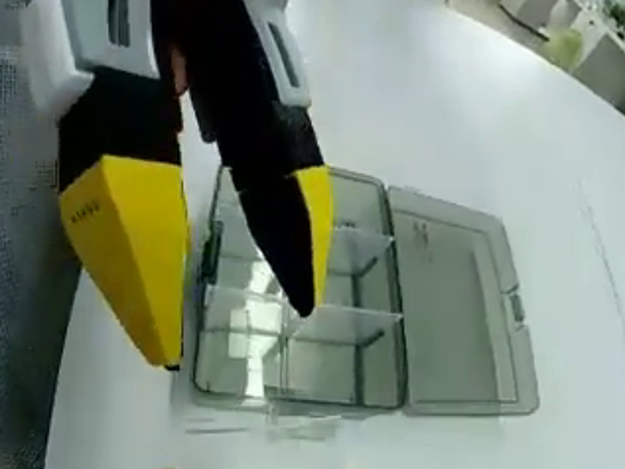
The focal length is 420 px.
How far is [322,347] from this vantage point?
26.2 centimetres

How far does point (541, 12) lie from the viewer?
3624mm

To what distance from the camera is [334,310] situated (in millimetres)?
229

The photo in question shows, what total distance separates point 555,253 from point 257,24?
0.421 meters

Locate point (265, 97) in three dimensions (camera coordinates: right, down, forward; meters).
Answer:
(-0.014, -0.044, 0.127)

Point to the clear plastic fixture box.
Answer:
(342,363)

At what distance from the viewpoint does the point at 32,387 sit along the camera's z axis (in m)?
0.192

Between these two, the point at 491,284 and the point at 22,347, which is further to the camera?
the point at 491,284

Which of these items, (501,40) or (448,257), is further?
(501,40)

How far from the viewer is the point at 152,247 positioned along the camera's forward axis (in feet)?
0.260

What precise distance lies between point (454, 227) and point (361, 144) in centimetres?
12.2

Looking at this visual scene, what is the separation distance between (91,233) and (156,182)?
1.7 cm

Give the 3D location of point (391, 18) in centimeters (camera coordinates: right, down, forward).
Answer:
(14.0, -35.7, 61.2)

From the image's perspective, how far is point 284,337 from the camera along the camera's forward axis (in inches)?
10.13

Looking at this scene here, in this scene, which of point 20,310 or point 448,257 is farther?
point 448,257

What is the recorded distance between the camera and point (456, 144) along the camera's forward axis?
1.479ft

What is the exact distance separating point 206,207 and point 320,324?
0.121 meters

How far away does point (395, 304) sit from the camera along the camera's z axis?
25.1cm
